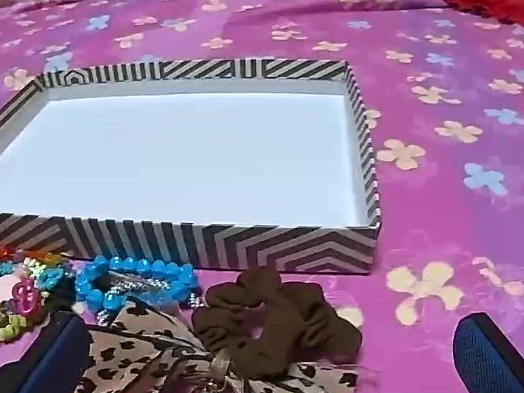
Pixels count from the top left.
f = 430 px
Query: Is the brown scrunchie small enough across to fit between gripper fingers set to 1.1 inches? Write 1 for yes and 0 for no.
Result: 0
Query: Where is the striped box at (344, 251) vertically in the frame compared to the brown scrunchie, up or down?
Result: Up
